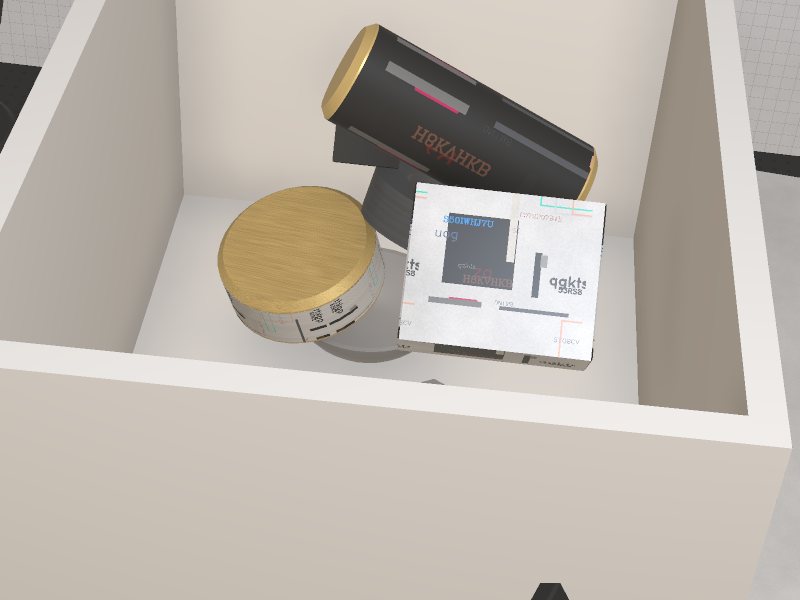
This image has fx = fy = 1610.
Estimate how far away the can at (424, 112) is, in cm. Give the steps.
Actual size: about 13.5 cm
Edge pixels: (339, 64), (577, 199)
Size in pixels = sqrt((577 - 339)^2 + (199 - 64)^2) = 274 px
Depth = focal length * actual size / size in pixels = 1610 * 13.5 / 274 = 79.3 cm
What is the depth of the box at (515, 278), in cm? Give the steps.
Actual size: about 9.1 cm
Edge pixels: (405, 266), (598, 287)
Size in pixels = sqrt((598 - 405)^2 + (287 - 266)^2) = 194 px
Depth = focal length * actual size / size in pixels = 1610 * 9.1 / 194 = 75.5 cm
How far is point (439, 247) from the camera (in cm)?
75.9
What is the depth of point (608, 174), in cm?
94.0
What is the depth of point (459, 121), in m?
0.777
